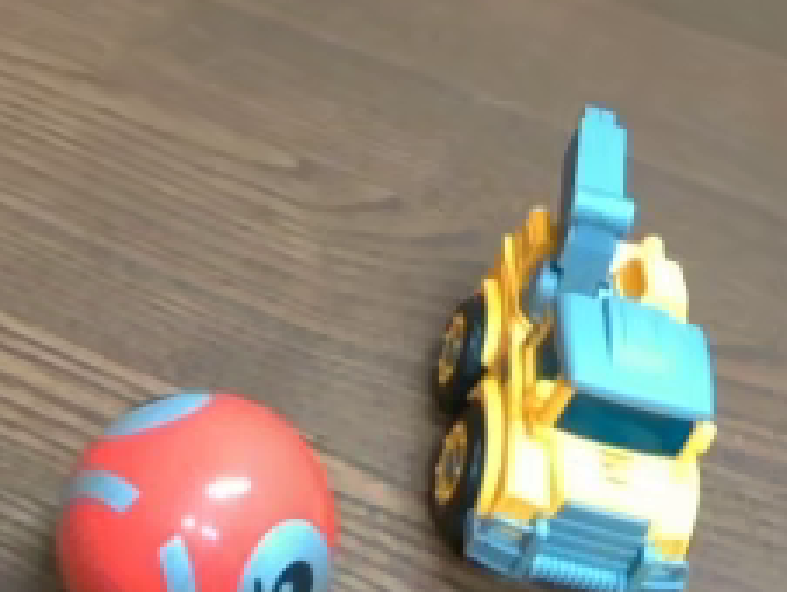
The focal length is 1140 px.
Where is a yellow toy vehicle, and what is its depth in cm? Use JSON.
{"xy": [572, 363], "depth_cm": 27.0}
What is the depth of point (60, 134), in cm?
38.9
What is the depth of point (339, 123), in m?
0.44
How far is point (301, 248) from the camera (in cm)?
37.5
